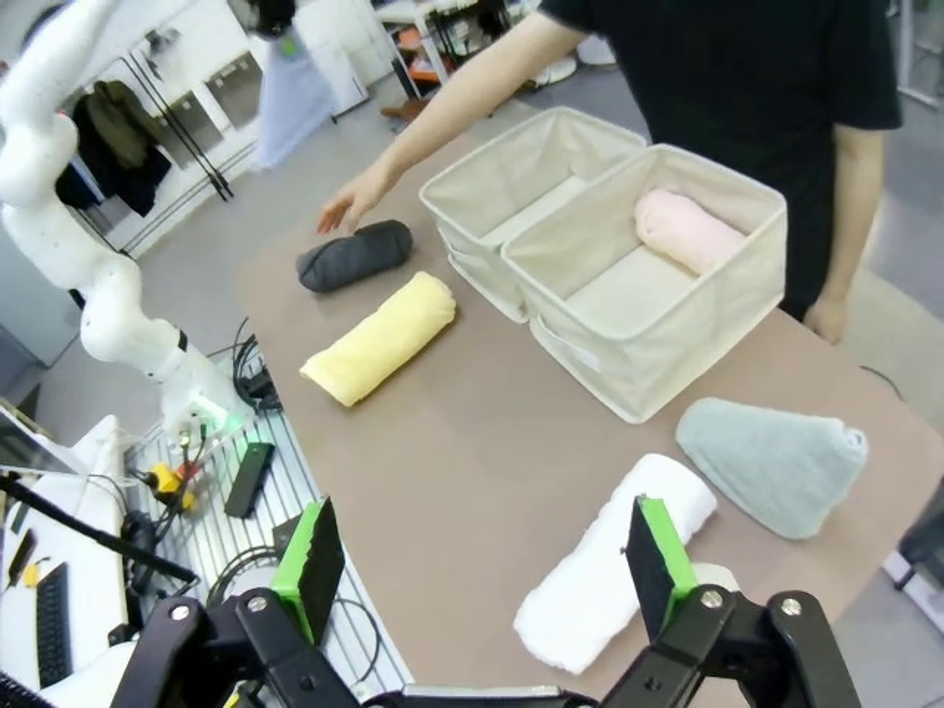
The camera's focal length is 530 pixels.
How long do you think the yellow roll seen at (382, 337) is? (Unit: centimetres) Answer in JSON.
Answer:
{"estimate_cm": 21.7}
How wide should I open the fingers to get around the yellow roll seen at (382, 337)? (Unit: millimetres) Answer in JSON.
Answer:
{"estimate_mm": 82}
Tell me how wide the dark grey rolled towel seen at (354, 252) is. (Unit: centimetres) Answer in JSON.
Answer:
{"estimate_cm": 7.9}
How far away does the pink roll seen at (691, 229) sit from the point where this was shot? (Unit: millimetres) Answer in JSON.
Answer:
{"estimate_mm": 614}
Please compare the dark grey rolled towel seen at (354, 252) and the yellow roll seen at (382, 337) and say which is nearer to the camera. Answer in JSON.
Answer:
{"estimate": "yellow roll"}
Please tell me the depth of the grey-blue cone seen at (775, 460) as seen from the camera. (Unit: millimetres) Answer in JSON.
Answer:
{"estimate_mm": 373}
